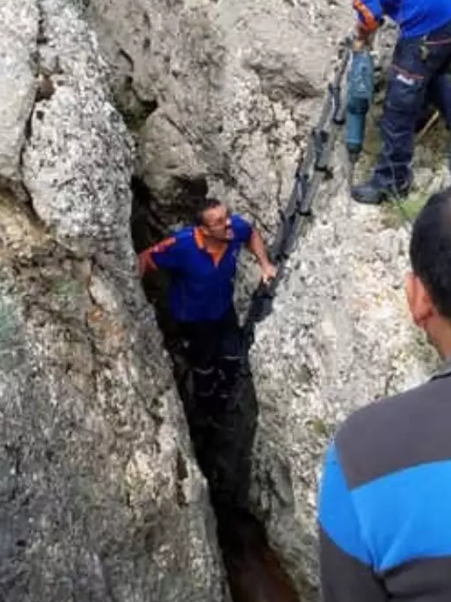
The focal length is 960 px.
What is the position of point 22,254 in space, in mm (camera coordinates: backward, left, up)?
(-7367, 1545, 361)

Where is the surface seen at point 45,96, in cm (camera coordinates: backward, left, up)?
(-767, 146, 165)

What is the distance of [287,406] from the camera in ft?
27.1

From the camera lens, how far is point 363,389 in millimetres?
7719

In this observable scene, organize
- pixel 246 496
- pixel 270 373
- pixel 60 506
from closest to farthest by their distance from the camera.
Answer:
pixel 60 506 → pixel 270 373 → pixel 246 496

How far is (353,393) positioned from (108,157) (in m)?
2.75

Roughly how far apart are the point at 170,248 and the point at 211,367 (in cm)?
150

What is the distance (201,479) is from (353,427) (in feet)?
18.8

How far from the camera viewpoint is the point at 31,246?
24.3 ft

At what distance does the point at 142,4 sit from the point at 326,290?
4660mm

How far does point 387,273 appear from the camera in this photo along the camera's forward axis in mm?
7862

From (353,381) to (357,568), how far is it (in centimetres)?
492

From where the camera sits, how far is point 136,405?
7901 mm

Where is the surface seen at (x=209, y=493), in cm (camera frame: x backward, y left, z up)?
(-944, 15, -179)

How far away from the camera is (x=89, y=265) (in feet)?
25.4

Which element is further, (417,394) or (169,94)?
(169,94)

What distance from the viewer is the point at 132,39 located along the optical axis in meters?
11.1

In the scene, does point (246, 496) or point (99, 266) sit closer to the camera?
point (99, 266)

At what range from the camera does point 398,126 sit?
781cm

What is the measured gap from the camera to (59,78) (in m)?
7.88

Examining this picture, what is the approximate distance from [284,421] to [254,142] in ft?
9.94

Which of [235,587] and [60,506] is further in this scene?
[235,587]

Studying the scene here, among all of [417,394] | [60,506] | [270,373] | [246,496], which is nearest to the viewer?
[417,394]
